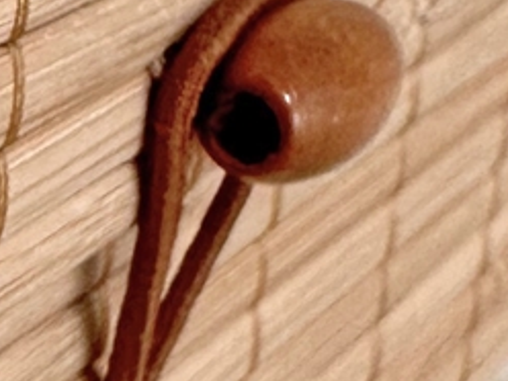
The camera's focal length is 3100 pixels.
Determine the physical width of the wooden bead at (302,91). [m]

0.013 m

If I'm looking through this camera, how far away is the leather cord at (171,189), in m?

Close to 0.253 m.

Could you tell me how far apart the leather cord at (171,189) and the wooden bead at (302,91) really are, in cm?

approx 1.5 cm

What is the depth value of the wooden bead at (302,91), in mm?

It's roughly 245 mm from the lens.

